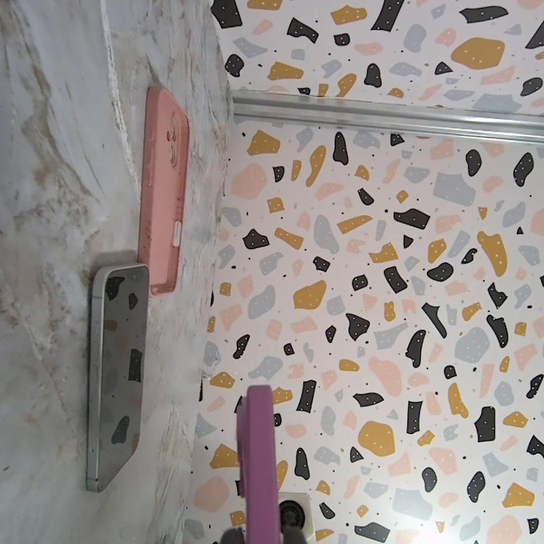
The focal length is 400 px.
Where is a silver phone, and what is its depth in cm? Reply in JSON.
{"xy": [121, 285], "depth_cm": 26.2}
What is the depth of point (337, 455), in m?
0.670
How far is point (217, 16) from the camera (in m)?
0.492
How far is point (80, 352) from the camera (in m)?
0.241
